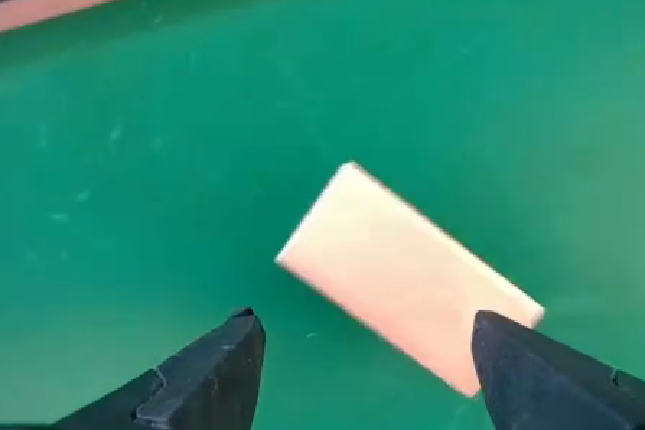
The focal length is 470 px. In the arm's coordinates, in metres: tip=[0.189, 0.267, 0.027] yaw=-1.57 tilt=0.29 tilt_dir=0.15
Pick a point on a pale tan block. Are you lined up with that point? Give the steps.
Pale tan block: pixel (410, 296)
Where the gripper would land: (368, 315)
Offset right in the picture ~ 0.011 m
Offset up in the picture ~ 0.005 m
Picture right, in the arm's axes = (cos(yaw), sin(yaw)) = (cos(-1.57), sin(-1.57)) = (0.001, -1.000)
Picture up, in the arm's axes = (-sin(yaw), cos(yaw)) = (1.000, 0.001)
Move = offset right * picture right + offset up * picture up = 0.011 * (0.001, -1.000) + 0.005 * (1.000, 0.001) = (0.005, -0.011) m
Goal = tip + move = (0.189, 0.267) + (0.005, -0.011) = (0.194, 0.256) m
Length of the move = sqrt(0.005**2 + (-0.011)**2) = 0.012 m
Lined up (within 0.02 m)? 0.012 < 0.02, so yes
